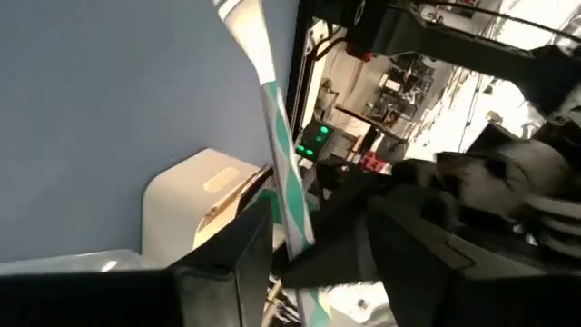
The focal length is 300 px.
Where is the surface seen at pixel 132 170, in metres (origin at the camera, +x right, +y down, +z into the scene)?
(-0.155, 0.007, 0.290)

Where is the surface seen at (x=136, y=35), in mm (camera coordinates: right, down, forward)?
(-117, -98, 223)

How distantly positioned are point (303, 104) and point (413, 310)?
60.5 cm

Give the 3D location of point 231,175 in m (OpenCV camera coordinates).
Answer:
(-0.069, 0.014, 0.349)

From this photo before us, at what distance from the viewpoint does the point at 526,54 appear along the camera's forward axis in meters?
0.387

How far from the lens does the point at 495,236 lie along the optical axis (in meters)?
0.132

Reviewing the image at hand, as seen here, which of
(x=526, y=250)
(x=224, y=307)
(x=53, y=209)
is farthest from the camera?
(x=53, y=209)

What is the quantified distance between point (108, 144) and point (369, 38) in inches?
14.22

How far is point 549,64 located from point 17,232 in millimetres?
590

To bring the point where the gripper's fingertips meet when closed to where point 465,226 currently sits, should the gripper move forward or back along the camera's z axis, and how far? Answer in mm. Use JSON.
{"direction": "forward", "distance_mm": 26}

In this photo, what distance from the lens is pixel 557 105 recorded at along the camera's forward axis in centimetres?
39.4

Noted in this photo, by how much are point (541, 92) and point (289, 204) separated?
449mm

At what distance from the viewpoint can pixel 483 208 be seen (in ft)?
0.468

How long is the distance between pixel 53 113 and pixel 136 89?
0.067 m

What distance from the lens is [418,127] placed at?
13.145 ft

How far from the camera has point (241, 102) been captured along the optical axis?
0.432m

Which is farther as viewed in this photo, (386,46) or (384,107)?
(384,107)

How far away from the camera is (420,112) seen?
13.036 ft

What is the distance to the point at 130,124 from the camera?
25.9cm

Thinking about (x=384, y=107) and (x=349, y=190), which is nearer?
(x=349, y=190)

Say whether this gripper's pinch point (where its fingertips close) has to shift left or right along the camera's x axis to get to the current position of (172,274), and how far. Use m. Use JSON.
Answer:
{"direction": "left", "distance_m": 0.025}

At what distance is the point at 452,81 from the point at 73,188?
4.316m

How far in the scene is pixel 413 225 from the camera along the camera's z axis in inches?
3.09

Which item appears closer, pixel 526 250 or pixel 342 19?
pixel 526 250

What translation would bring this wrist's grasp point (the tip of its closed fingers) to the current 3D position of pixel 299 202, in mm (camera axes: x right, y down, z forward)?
(-7, -2, 17)

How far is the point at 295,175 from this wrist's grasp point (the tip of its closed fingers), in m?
0.021

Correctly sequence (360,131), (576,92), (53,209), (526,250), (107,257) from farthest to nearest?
1. (360,131)
2. (576,92)
3. (107,257)
4. (53,209)
5. (526,250)
